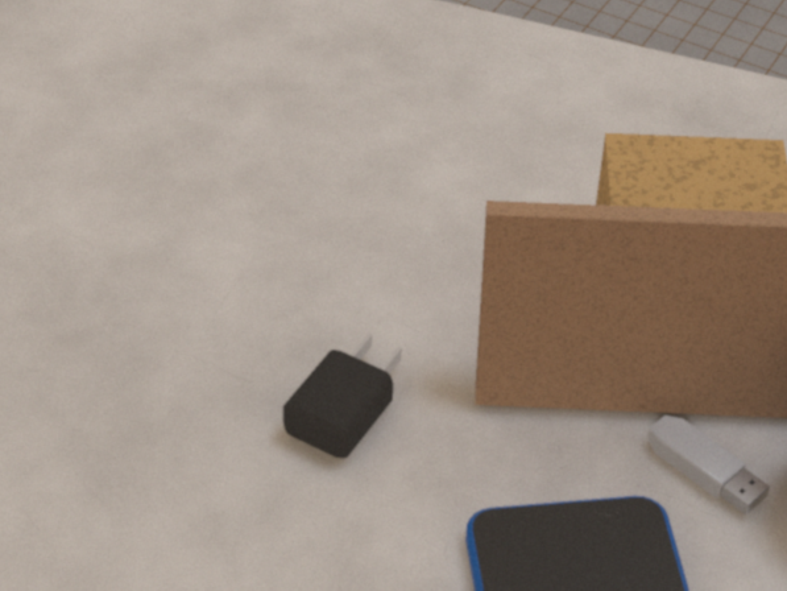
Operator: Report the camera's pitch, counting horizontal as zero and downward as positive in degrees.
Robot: 45°
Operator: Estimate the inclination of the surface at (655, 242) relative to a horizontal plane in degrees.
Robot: 74°
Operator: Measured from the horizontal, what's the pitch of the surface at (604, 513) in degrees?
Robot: 0°
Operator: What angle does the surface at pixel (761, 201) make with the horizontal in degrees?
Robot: 0°
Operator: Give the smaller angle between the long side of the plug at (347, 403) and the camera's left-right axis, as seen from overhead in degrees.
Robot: 59°
